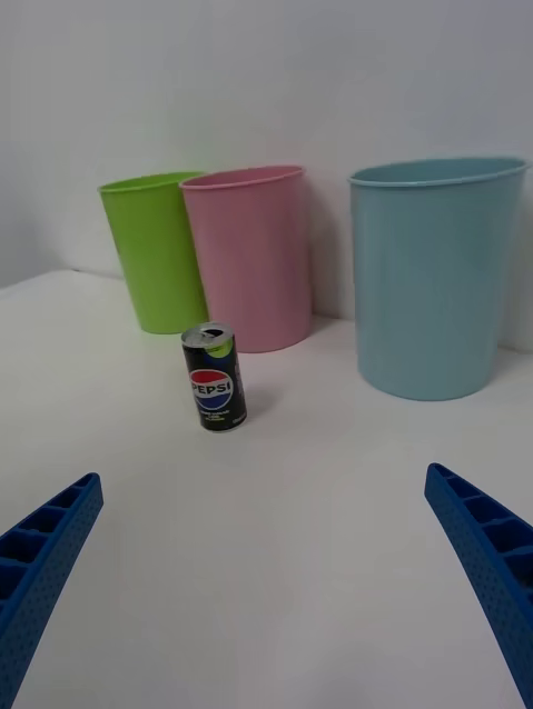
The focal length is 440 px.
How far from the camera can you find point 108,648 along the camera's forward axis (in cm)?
27.2

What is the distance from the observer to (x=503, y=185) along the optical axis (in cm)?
36.6

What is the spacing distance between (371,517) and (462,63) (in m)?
0.450

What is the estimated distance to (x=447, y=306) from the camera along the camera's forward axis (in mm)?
414

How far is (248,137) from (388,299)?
0.342 metres

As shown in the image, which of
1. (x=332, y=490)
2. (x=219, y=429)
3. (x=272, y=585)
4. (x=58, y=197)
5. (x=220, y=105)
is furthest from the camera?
(x=58, y=197)

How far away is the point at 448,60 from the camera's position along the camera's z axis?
17.59 inches

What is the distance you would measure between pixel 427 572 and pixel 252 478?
16.1 centimetres

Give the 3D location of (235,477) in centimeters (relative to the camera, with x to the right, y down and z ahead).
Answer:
(-2.8, 11.2, 39.6)

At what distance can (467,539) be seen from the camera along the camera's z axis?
0.111m

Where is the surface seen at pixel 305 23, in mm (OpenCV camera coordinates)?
(45, -386, 506)

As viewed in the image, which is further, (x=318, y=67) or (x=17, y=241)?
(x=17, y=241)

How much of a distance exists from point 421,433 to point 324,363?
168 mm

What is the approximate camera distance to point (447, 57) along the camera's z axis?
1.465ft

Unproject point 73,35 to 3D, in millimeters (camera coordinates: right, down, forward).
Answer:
(-312, -519, 701)

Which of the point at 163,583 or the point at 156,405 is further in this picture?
the point at 156,405

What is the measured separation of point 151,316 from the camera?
2.228ft

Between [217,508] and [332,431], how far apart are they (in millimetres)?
139

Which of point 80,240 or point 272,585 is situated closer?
point 272,585

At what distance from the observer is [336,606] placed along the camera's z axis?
0.280 m

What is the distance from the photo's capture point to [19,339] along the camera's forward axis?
743 mm

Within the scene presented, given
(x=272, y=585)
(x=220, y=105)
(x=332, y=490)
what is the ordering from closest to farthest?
(x=272, y=585) < (x=332, y=490) < (x=220, y=105)

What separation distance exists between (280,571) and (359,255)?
300 mm
